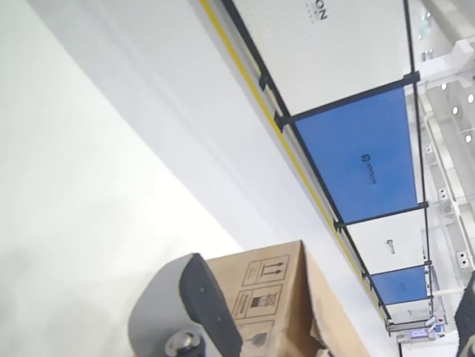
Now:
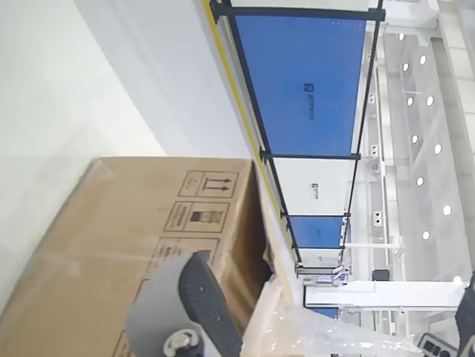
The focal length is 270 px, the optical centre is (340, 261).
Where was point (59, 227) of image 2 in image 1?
hidden
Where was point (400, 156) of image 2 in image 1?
[472, 192]
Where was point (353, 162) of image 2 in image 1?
[422, 210]
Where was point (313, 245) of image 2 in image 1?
[400, 300]
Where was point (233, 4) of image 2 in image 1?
[291, 113]
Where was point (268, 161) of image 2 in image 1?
[343, 229]
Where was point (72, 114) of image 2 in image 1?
[164, 236]
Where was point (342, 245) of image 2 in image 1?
[430, 294]
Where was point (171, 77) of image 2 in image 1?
[252, 183]
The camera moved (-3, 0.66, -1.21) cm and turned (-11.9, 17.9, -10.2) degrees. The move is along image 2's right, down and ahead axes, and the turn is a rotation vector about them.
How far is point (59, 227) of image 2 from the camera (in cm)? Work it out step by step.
In image 1: hidden, so can't triangulate
Depth ≈ 21.4 cm
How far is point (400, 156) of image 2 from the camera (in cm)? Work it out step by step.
In image 1: (472, 192)
Lens distortion: small
Corrected for the turn = (472, 192) rotated by (11.9, -17.9, 10.2) degrees = (398, 156)
Shift in x = 398 − 400 = -2 px, too small to triangulate
Depth ≈ 994.3 cm
